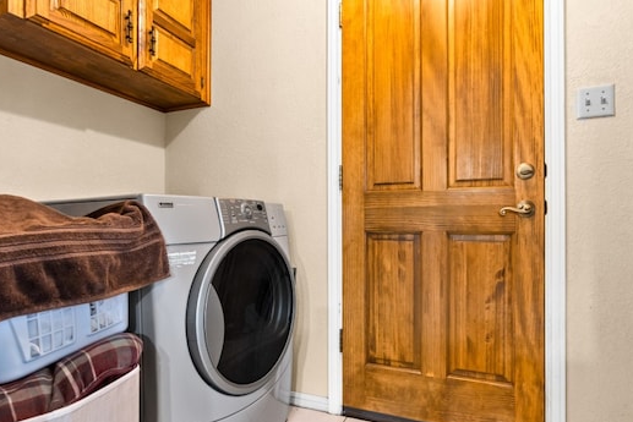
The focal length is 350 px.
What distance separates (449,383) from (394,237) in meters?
0.61

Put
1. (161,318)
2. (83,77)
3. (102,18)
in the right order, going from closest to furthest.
(161,318) → (102,18) → (83,77)

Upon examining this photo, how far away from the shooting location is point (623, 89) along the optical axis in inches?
44.8

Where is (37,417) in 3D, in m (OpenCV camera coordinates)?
(-0.48, 0.36, 0.62)

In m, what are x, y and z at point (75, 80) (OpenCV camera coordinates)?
(-1.06, -0.57, 1.63)

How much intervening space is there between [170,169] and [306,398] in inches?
55.1

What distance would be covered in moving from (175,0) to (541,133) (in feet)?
5.43

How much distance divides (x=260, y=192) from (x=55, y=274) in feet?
3.55

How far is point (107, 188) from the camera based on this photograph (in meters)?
1.76

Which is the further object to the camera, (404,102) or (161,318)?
(404,102)

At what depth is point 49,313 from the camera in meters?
0.71

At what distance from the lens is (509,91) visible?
4.22 ft

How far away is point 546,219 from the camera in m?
1.22

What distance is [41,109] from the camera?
152cm

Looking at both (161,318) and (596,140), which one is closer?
(161,318)

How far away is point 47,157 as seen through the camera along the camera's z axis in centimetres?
153

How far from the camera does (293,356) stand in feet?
5.22

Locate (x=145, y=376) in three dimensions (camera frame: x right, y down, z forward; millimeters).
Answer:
(-442, 430, 927)

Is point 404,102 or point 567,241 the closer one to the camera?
point 567,241

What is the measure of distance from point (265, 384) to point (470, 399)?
784 mm

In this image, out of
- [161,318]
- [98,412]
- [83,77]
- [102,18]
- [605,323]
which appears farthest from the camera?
[83,77]

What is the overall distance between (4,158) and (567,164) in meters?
2.07

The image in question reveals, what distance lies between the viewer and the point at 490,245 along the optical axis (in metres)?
1.30
